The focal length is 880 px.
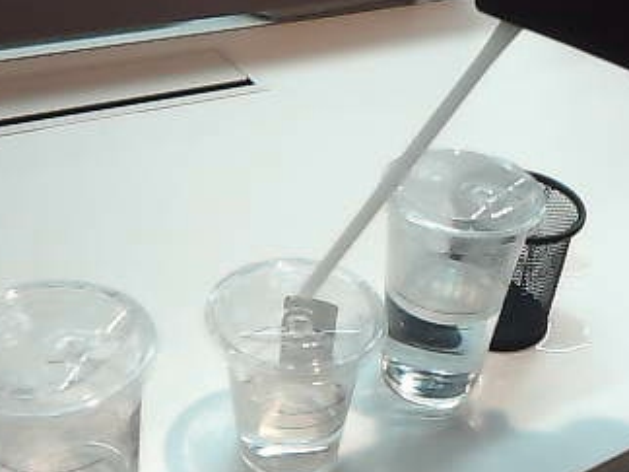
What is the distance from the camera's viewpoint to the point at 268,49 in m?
1.033

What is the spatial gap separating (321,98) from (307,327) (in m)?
0.518

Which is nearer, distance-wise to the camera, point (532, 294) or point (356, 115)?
point (532, 294)

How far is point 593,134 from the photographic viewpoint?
91.2 centimetres

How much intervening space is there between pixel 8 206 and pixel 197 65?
0.324m

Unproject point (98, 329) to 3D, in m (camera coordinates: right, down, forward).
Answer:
(-0.102, 0.044, 0.421)

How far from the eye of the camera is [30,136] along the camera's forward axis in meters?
0.824

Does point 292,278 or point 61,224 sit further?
point 61,224

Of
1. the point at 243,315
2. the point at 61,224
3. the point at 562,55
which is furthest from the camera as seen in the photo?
the point at 562,55

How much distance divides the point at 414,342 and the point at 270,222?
241 mm

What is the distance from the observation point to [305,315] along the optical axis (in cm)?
46.3

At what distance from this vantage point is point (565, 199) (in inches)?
24.10

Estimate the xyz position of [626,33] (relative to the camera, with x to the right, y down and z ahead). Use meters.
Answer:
(0.122, -0.079, 0.348)

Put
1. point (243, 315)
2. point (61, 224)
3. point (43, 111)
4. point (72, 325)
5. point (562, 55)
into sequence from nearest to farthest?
point (72, 325), point (243, 315), point (61, 224), point (43, 111), point (562, 55)

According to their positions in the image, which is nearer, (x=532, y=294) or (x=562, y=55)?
(x=532, y=294)

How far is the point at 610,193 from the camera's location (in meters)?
0.816

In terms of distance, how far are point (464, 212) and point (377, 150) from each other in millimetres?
374

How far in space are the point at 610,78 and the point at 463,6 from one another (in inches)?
9.95

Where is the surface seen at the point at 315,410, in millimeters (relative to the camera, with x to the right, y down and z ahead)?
(0, 92, 460)

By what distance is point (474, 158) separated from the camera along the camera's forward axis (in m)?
0.524

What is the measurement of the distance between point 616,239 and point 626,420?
225 mm

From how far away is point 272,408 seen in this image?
45.6 cm

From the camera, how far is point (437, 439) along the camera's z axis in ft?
1.773
